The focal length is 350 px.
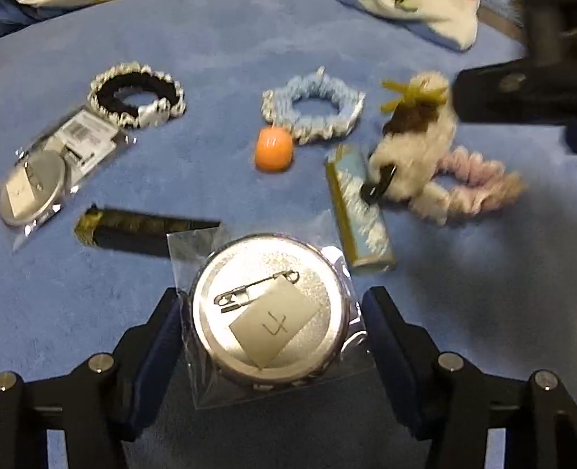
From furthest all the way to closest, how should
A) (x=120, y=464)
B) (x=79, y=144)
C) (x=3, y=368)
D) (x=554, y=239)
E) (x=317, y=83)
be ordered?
(x=317, y=83) → (x=79, y=144) → (x=554, y=239) → (x=3, y=368) → (x=120, y=464)

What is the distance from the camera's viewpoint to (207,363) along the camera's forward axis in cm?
11.1

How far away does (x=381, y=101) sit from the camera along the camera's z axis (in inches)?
9.19

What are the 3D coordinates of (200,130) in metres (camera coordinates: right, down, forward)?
(-0.057, -0.066, 0.212)

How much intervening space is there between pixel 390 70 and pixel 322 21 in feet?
0.405

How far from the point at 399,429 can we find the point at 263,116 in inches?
7.70

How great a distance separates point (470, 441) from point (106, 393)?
0.077 meters

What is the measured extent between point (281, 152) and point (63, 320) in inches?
5.50

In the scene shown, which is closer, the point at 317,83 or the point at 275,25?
the point at 317,83

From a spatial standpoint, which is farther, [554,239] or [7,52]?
[7,52]

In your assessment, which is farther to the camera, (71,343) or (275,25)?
(275,25)

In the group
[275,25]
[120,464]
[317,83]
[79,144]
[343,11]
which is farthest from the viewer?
[343,11]

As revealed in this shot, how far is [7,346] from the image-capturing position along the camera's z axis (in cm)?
12.1

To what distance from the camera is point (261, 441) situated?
0.112 meters

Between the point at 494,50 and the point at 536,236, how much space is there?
0.923ft

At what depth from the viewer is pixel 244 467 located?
0.106 metres

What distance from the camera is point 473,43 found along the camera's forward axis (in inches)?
12.54

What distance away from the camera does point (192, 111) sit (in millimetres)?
225

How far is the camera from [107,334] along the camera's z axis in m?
0.133

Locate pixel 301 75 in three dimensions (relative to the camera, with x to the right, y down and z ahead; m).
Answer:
(0.011, -0.125, 0.255)

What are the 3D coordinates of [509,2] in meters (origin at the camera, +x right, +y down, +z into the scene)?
(0.424, -0.419, 0.445)

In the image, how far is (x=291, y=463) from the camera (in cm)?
10.8

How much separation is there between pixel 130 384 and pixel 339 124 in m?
0.175
